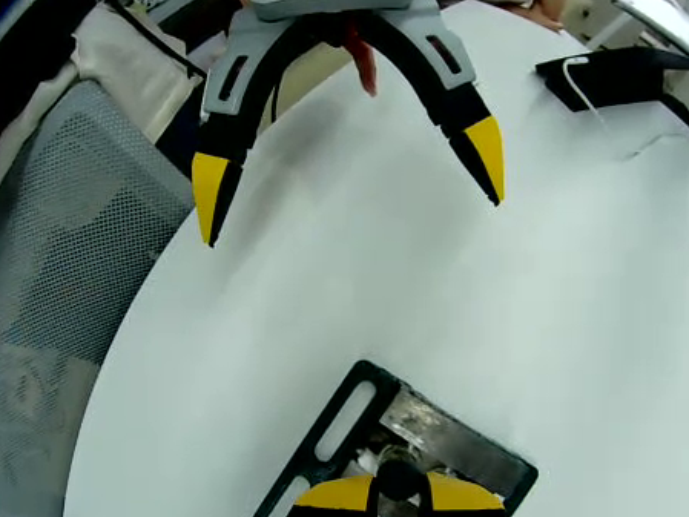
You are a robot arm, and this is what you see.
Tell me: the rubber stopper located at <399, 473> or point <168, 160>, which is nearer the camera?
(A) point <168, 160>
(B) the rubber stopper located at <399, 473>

B

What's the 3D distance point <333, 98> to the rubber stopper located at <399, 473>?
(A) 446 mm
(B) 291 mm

B

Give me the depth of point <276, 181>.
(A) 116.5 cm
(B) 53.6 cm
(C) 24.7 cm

C

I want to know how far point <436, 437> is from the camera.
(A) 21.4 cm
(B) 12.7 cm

B

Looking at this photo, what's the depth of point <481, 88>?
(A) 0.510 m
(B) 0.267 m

B

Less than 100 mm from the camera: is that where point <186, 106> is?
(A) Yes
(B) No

B

